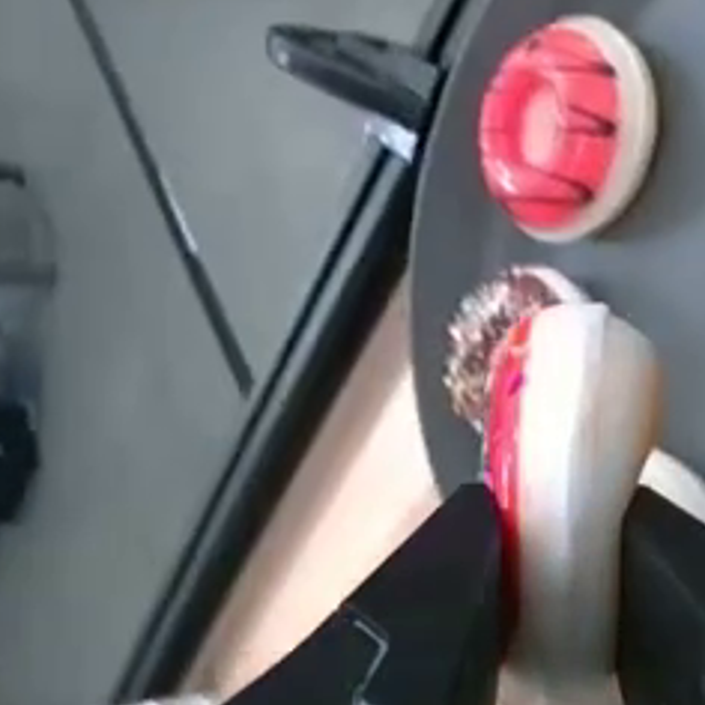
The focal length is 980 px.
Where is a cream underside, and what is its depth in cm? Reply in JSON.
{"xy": [598, 452], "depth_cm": 9.8}
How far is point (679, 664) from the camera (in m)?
0.080
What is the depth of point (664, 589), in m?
0.084
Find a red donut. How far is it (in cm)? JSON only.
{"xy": [569, 123], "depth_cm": 21.3}
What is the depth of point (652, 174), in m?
0.215
